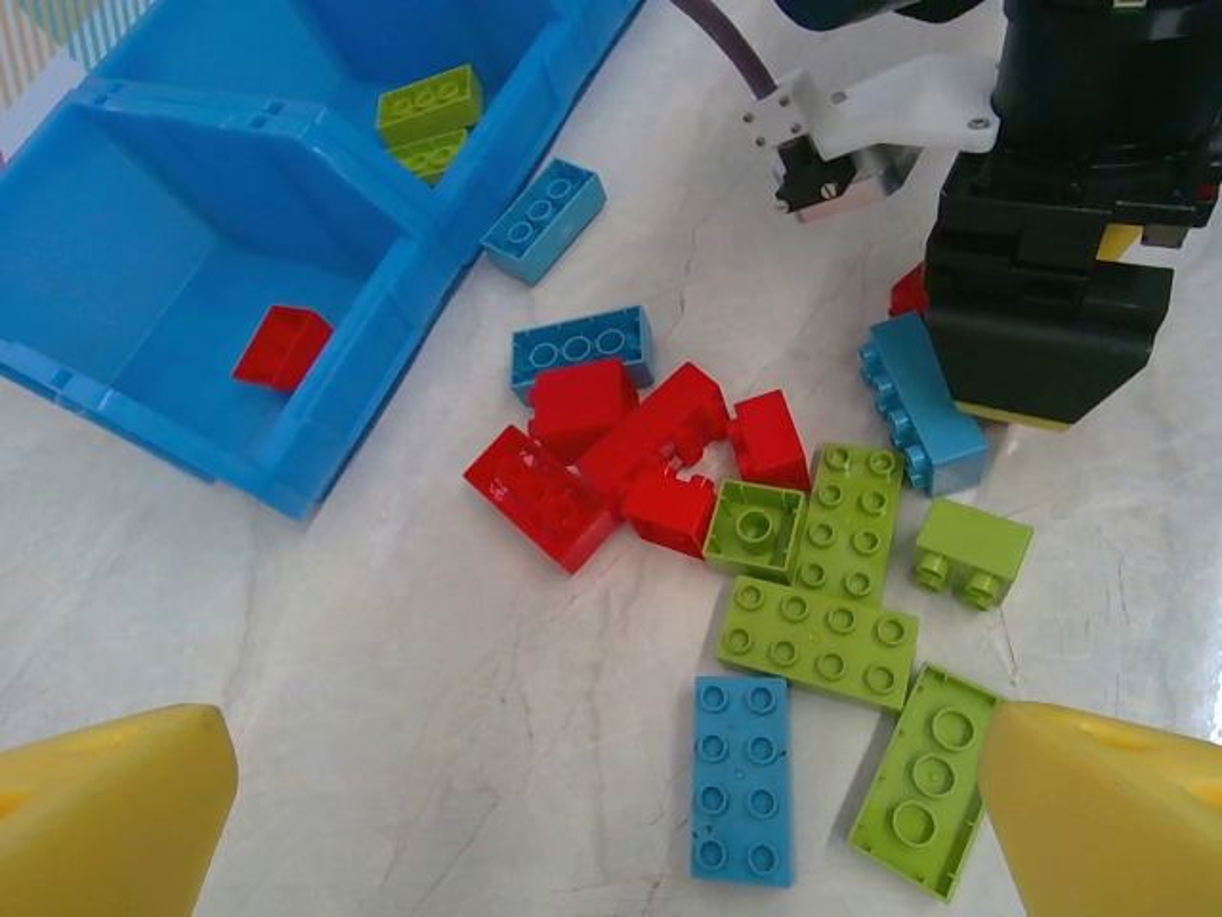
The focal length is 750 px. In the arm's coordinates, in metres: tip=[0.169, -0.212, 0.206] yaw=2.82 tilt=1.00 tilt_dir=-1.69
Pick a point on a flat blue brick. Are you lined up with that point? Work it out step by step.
Flat blue brick: at (743, 778)
Where the gripper would land if it went straight down: (772, 826)
Error right in the image ≈ -0.008 m
Error up in the image ≈ 0.014 m
Image right, in the arm's axes = (cos(yaw), sin(yaw)) = (cos(2.82), sin(2.82)) = (-0.949, 0.316)
Image up, in the arm's axes = (-sin(yaw), cos(yaw)) = (-0.316, -0.949)
Move = error right · image right + error up · image up = -0.008 · (-0.949, 0.316) + 0.014 · (-0.316, -0.949) = (0.003, -0.016) m
Target = tip + move = (0.169, -0.212) + (0.003, -0.016) = (0.172, -0.228) m
Length of the move = √(0.003² + (-0.016)²) = 0.016 m
Lined up (within 0.02 m)? 0.016 < 0.02, so yes
